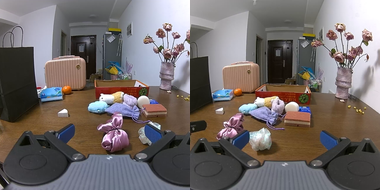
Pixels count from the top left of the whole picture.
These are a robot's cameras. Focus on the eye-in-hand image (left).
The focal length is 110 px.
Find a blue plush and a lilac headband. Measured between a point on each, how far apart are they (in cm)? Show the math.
Blue plush: at (97, 107), depth ≈ 45.4 cm
Lilac headband: at (130, 100), depth ≈ 47.5 cm
Offset across the image ≈ 14.4 cm
Depth offset = 47.5 − 45.4 = 2.1 cm
Straight-line distance = √(offset across the image² + depth offset²) = √(14.4² + 2.1²) = 14.6 cm
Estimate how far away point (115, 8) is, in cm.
245.0
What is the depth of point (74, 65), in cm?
70.9
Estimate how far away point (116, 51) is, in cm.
316.6
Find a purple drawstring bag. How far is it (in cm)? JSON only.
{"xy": [124, 109], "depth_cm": 42.5}
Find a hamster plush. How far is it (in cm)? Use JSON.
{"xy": [112, 97], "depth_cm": 52.6}
